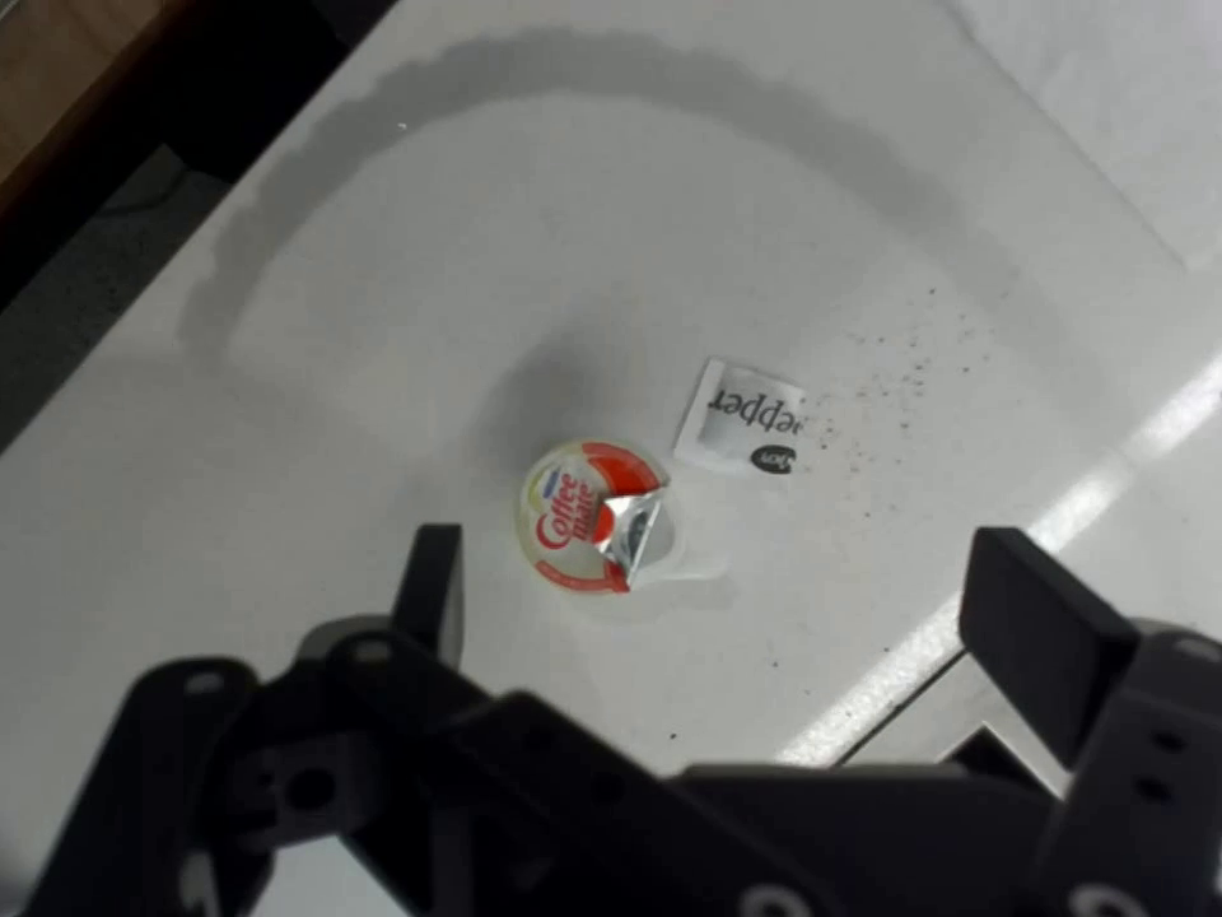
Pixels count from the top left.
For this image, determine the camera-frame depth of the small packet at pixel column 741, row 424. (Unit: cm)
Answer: 22.5
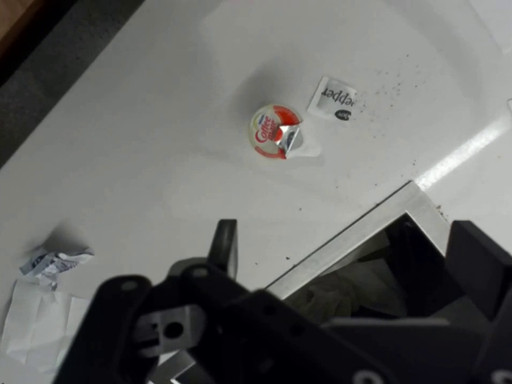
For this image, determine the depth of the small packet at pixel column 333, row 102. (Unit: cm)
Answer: 26.1
